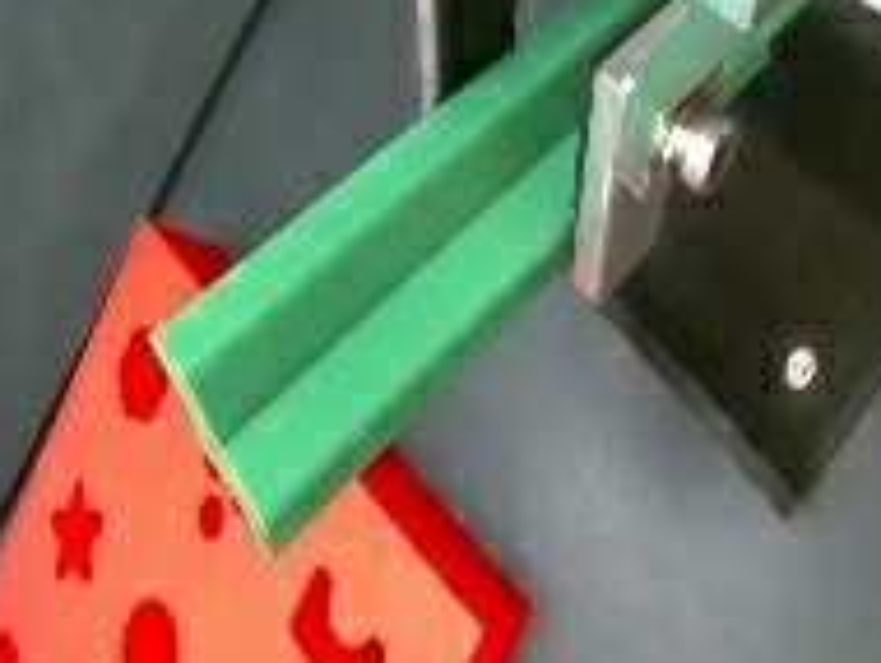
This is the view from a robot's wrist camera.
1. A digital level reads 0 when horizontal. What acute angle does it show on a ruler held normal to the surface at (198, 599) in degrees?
90
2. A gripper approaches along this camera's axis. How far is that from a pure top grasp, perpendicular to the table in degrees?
29
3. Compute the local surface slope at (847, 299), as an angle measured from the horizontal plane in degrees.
1
